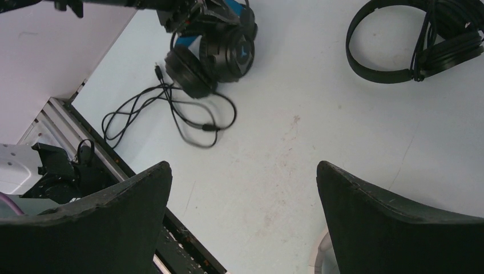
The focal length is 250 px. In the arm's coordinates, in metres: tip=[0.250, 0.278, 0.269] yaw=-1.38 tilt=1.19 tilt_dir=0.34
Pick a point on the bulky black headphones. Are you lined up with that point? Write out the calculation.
Bulky black headphones: pixel (224, 64)
Going straight down, the gripper lands at: (302, 191)
Offset right in the image ≈ -0.088 m
Offset up in the image ≈ 0.184 m
Image right, in the arm's axes = (cos(yaw), sin(yaw)) = (cos(-1.38), sin(-1.38)) = (0.190, -0.982)
Image up, in the arm's axes = (-sin(yaw), cos(yaw)) = (0.982, 0.190)
Move = offset right × image right + offset up × image up = -0.088 × (0.190, -0.982) + 0.184 × (0.982, 0.190) = (0.164, 0.121) m
Goal = tip + move = (0.250, 0.278) + (0.164, 0.121) = (0.414, 0.399) m
Length of the move = √(0.164² + 0.121²) = 0.204 m
Lined up (within 0.02 m)? 0.204 ≥ 0.02, so no
